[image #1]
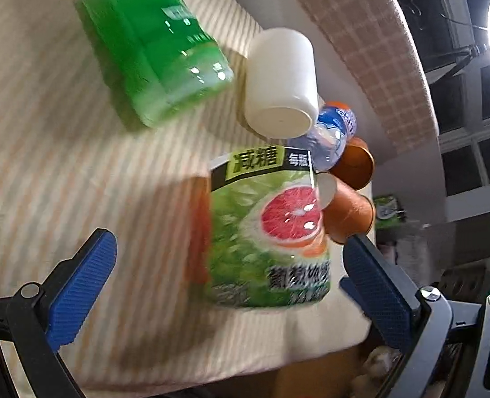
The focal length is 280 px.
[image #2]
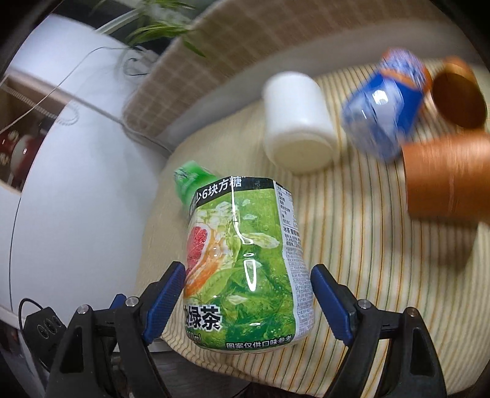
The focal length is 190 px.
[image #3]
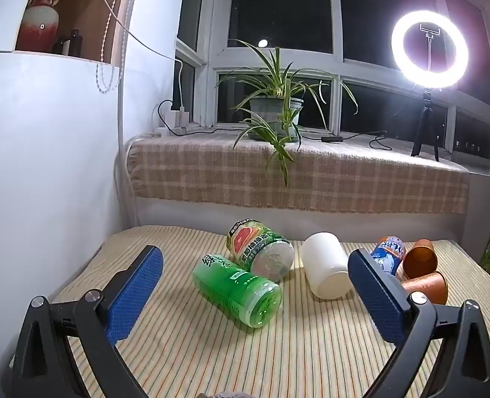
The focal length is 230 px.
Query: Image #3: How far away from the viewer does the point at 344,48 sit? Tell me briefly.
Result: The point at 344,48 sits about 96.9 cm away.
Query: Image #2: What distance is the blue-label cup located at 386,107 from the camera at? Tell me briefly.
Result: Somewhere near 9.6 cm.
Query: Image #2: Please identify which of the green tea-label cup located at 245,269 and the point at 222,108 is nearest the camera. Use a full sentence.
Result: The green tea-label cup located at 245,269 is nearer the lens.
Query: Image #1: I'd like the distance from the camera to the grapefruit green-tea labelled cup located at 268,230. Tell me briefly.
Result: 15.3 cm or so.
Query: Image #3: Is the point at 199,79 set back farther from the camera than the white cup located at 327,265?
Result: yes
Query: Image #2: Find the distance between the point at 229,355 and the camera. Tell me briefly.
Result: Somewhere near 17.2 cm.
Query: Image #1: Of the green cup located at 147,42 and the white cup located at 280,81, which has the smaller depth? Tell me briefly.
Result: The green cup, by the look of it.
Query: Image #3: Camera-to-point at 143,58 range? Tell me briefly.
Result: It's about 49.6 cm away.
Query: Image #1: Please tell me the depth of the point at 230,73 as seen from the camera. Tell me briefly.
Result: Roughly 15.5 cm from the viewpoint.
